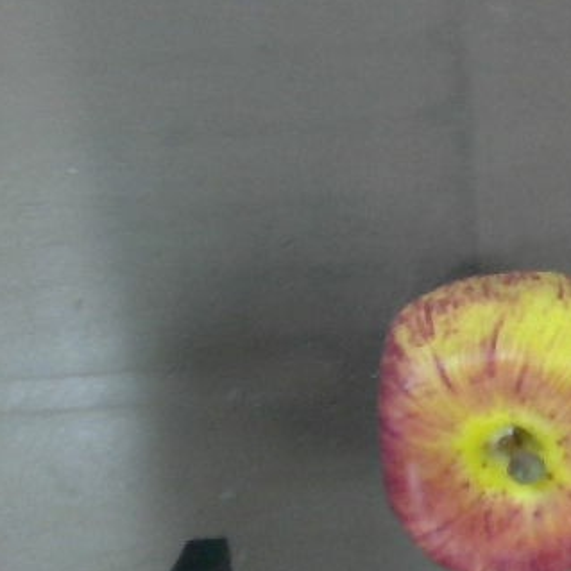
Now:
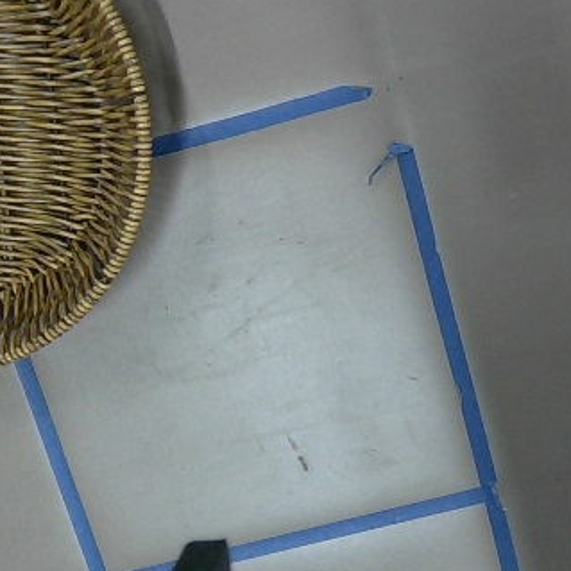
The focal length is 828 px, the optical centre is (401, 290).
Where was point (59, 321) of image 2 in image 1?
out of view
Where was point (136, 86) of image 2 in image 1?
out of view
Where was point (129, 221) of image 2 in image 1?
out of view
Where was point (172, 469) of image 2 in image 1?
out of view
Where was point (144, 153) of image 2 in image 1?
out of view
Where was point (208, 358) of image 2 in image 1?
out of view
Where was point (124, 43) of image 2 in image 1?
out of view
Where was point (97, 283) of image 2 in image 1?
out of view
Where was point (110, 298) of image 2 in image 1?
out of view
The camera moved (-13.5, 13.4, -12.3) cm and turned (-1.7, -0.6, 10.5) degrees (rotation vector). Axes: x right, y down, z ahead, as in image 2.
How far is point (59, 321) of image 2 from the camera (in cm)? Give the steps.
Same point in image 1: out of view, so can't triangulate
Depth by eye ≈ 42.6 cm
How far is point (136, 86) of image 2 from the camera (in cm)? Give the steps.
Same point in image 1: out of view, so can't triangulate
Depth by eye ≈ 40.3 cm
